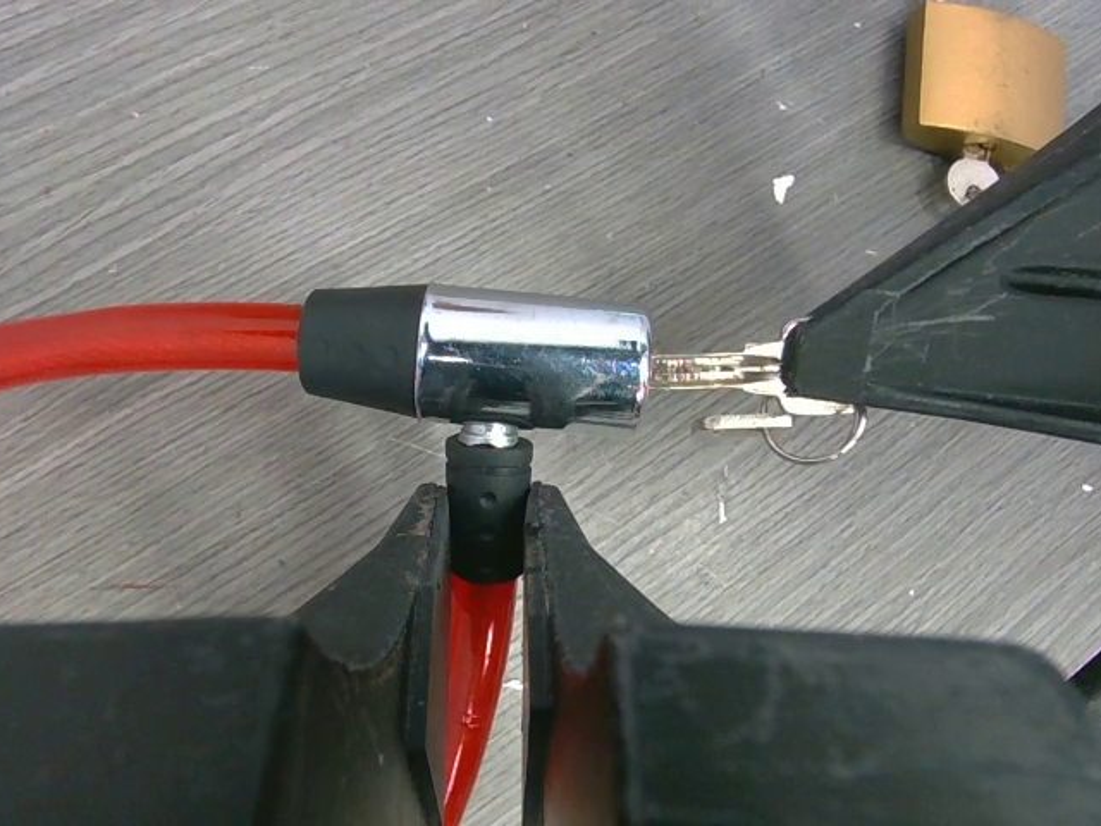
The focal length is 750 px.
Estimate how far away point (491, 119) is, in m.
0.217
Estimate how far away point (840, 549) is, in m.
0.231
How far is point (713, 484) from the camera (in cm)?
22.3
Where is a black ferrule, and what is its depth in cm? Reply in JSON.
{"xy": [485, 468], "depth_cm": 12.8}
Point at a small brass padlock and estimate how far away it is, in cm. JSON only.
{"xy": [983, 59], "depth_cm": 24.2}
